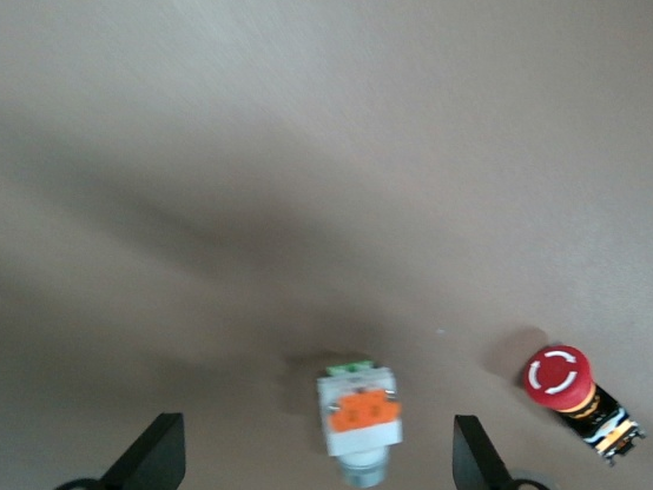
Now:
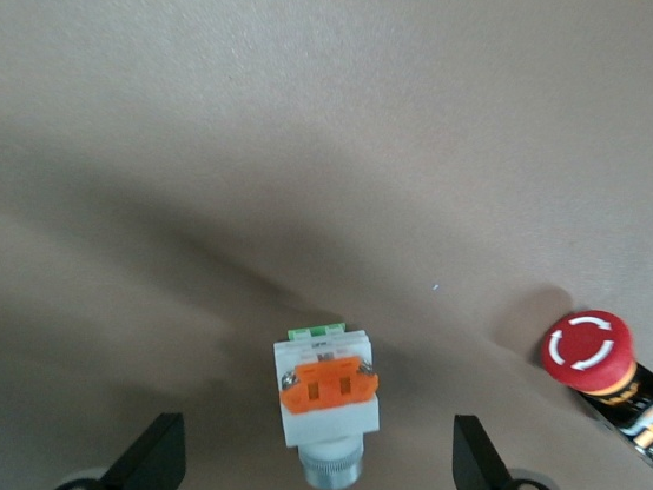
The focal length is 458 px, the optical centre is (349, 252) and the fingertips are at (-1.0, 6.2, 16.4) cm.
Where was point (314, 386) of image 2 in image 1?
[351, 411]
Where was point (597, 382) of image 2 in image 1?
[565, 402]
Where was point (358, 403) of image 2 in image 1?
[385, 423]
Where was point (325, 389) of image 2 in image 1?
[360, 414]
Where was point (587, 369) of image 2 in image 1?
[558, 393]
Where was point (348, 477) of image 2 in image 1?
[374, 478]
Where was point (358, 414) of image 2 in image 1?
[385, 431]
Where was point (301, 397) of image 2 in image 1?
[341, 420]
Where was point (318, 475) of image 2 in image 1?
[352, 477]
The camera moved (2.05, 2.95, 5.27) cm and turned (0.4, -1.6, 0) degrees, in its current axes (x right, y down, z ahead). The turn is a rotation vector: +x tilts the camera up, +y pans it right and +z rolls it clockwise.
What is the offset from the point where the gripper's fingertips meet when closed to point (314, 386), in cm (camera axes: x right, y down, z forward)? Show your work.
In image 1: (351, 411)
Lens distortion: small
Without the rotation = (351, 411) rotated by (-0.4, 1.6, 0) degrees = (364, 415)
Shift in x = 364 − 314 = 50 px
Pixels from centre = 364 − 349 = 15 px
Depth = (focal length × move right − pixels from centre × move ahead) / shift = (458 × 2.05 − 15 × 5.27) / 50 = (938.9 − 79.05) / 50 = 859.85 / 50 = 17.2 cm
Right of the camera = (x − centre x) × depth / focal length = (314 − 349) × 17.2 / 458 = -1.3 cm
Down from the camera = (y − centre y) × depth / focal length = (386 − 252) × 17.2 / 458 = 5.0 cm
Offset = (right, down, depth) − fingertips = (-1.3, 5.0, 17.2) − (-1.0, 6.2, 16.4) = (-0.3, -1.2, 0.8) cm
If I closed now, would that point be between the fingertips? maybe
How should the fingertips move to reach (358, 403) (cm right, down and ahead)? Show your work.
In image 1: (385, 423)
Lens distortion: small
Without the rotation = (385, 423) rotated by (-0.4, 1.6, 0) degrees = (398, 427)
Shift in x = 398 − 358 = 40 px
Pixels from centre = 398 − 349 = 49 px
Depth = (focal length × move right − pixels from centre × move ahead) / shift = (458 × 2.05 − 49 × 5.27) / 40 = (938.9 − 258.23) / 40 = 680.67 / 40 = 17.0 cm
Right of the camera = (x − centre x) × depth / focal length = (358 − 349) × 17.0 / 458 = 0.3 cm
Down from the camera = (y − centre y) × depth / focal length = (403 − 252) × 17.0 / 458 = 5.6 cm
Offset = (right, down, depth) − fingertips = (0.3, 5.6, 17.0) − (-1.0, 6.2, 16.4) = (1.3, -0.6, 0.6) cm
If I closed now, would that point be between the fingertips? maybe
